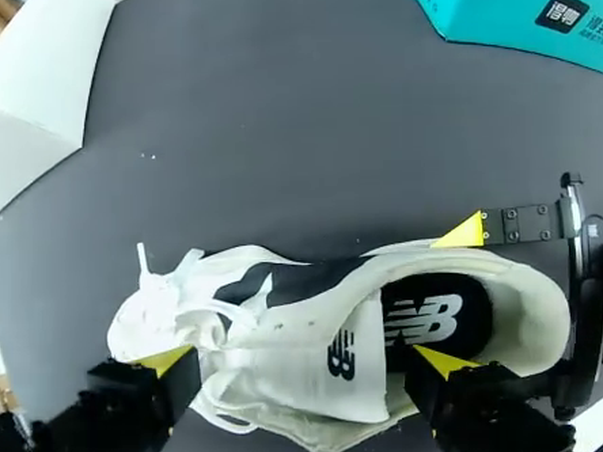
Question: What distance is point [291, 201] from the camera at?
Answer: around 8.3 inches

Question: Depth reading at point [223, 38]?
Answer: around 9.5 inches

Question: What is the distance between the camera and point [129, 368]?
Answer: around 2.9 inches

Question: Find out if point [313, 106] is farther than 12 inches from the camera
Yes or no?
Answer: no

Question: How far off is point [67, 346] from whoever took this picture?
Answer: around 9.2 inches

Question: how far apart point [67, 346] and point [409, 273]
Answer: around 14.6 inches

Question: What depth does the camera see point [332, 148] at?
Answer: around 8.3 inches

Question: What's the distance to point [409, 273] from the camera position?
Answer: around 4.5 inches

